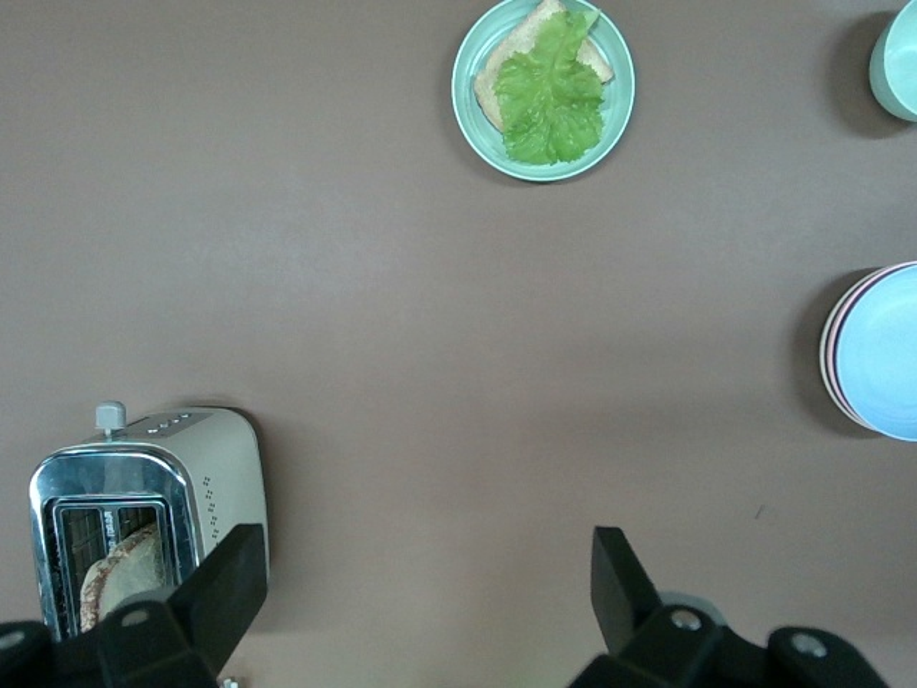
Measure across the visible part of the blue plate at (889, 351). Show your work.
Actual size ≈ 16.4 cm
Edge pixels: (876, 283), (876, 429)
Apparent size = 429 − 283 = 146 px
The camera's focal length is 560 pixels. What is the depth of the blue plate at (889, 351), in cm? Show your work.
Depth = focal length × actual size / apparent size = 560 × 16.4 / 146 = 62.9 cm
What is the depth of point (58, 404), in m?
0.660
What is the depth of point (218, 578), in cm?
12.4
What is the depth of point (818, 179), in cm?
63.1
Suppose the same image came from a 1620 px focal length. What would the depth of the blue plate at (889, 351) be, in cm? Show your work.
Depth = focal length × actual size / apparent size = 1620 × 16.4 / 146 = 182.0 cm
